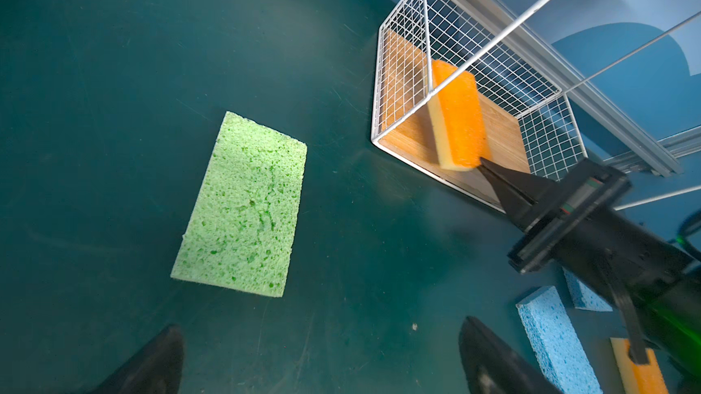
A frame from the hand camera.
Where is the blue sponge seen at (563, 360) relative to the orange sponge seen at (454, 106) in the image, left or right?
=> right
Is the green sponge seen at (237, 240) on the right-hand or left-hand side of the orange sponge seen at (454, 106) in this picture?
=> left
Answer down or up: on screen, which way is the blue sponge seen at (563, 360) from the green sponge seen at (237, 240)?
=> down
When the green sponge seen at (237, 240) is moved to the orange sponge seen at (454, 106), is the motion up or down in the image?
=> up
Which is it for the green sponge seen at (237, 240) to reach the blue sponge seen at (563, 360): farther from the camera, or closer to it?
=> farther
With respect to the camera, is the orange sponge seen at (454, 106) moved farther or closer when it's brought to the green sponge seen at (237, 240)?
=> closer
